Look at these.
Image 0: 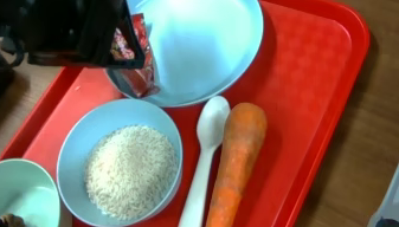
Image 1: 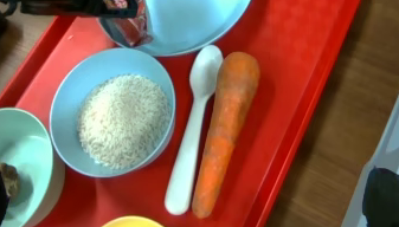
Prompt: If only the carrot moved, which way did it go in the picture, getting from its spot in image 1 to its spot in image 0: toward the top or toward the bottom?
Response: toward the bottom

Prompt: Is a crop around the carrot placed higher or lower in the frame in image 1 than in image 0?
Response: higher

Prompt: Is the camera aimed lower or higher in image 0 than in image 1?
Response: higher

